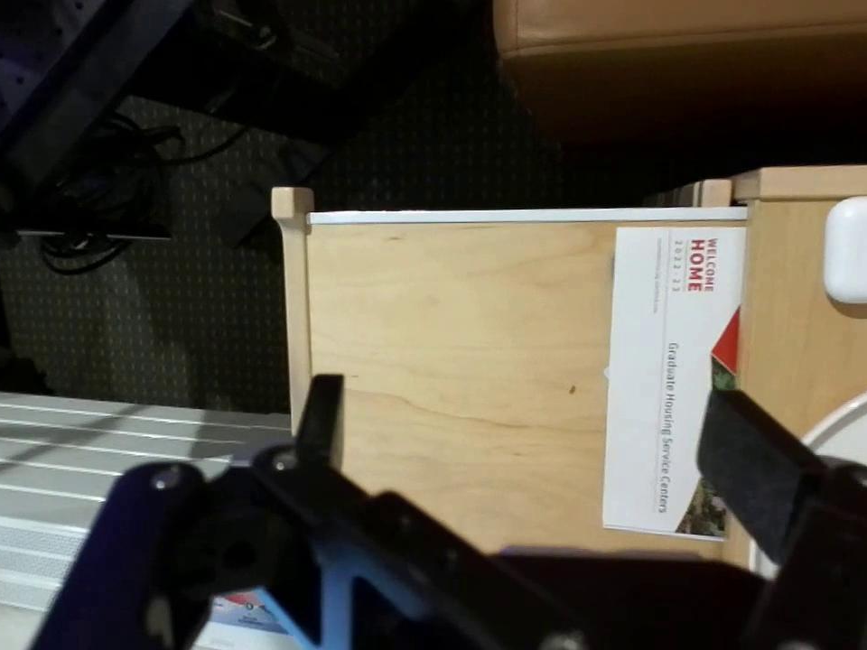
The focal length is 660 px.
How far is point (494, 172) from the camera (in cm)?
113.8
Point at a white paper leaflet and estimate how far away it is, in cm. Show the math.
Pixel: (639, 379)
Endpoints: (659, 532), (681, 227)
Size in pixels = sqrt((681 - 659)^2 + (532 - 227)^2) = 306 px
Real size: about 21.8 cm
Depth = focal length * real size / size in pixels = 660 * 21.8 / 306 = 47.0 cm
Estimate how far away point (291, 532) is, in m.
0.106
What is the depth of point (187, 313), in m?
1.349
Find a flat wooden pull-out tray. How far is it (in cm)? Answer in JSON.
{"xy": [463, 316], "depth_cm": 49.6}
